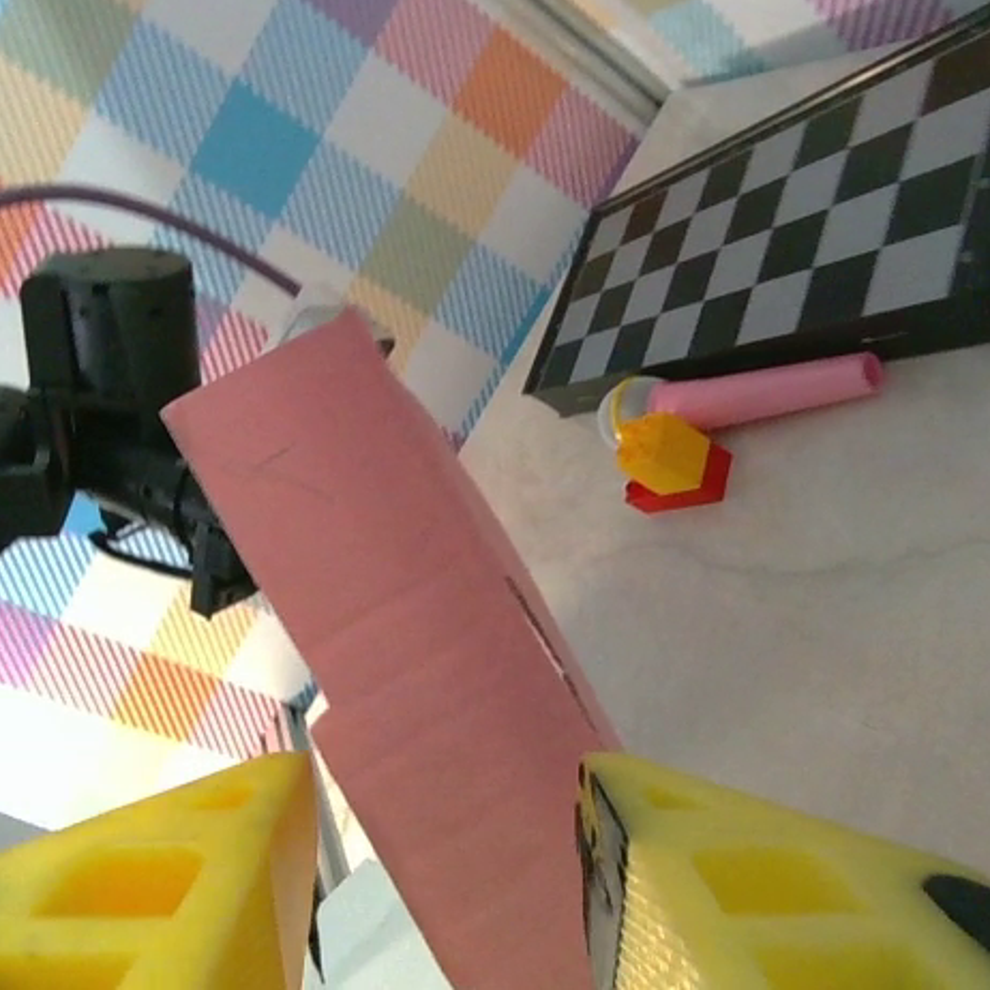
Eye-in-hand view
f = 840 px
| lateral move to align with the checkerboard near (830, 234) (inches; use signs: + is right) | 8.3 |
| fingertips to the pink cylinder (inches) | 17.2 |
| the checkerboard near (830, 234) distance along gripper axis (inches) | 15.6 |
